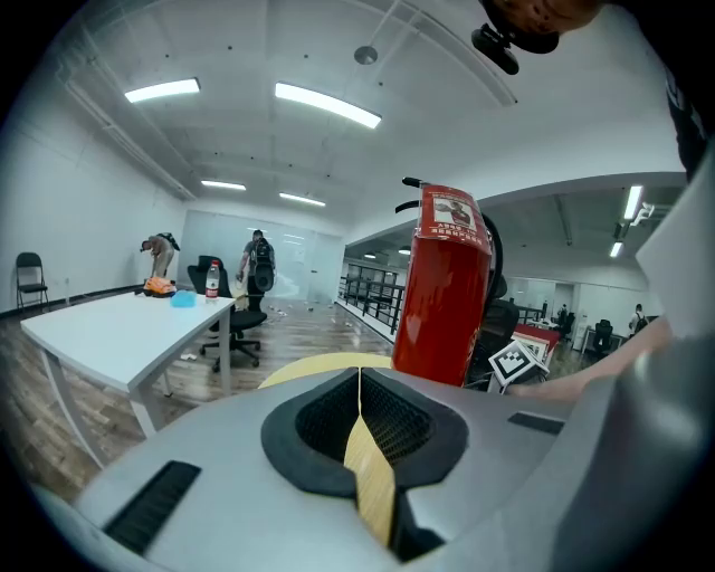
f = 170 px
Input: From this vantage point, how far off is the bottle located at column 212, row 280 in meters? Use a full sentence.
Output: The distance from the camera to the bottle located at column 212, row 280 comes out to 0.71 meters.
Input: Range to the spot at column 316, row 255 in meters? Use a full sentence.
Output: Looking through the camera, the spot at column 316, row 255 is about 5.39 meters away.
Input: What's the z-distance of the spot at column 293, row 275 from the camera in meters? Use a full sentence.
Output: The camera sees the spot at column 293, row 275 at a depth of 5.11 meters.
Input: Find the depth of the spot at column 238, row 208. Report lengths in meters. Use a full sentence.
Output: The spot at column 238, row 208 has a depth from the camera of 4.34 meters.
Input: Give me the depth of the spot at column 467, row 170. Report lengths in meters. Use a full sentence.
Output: The distance between the lens and the spot at column 467, row 170 is 1.77 meters.
